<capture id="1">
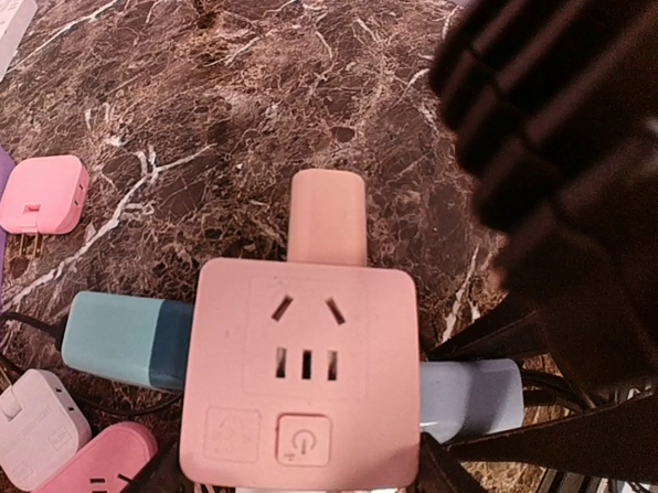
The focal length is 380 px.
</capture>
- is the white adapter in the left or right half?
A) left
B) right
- A
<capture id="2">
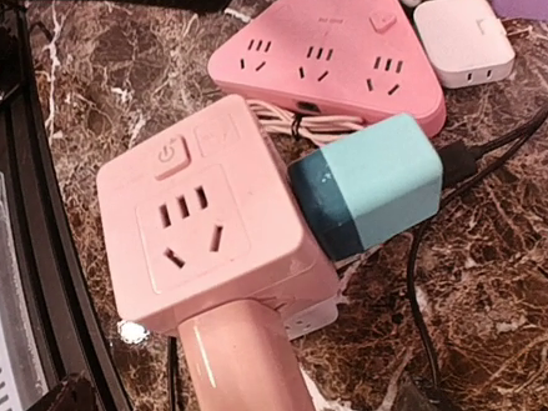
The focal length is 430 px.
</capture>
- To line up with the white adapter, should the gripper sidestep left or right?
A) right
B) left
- A
